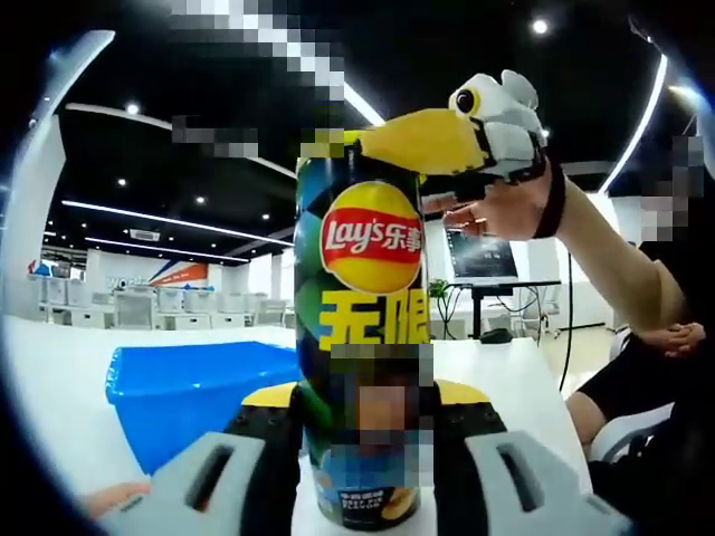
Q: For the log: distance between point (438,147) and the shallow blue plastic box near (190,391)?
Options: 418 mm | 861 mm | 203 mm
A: 203 mm
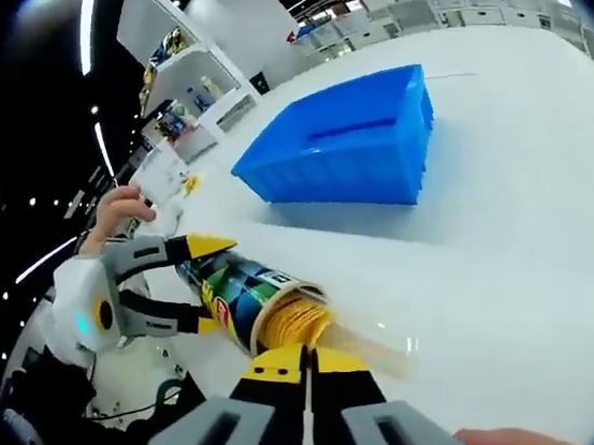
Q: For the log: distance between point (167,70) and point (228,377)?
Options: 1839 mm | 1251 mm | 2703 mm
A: 1251 mm
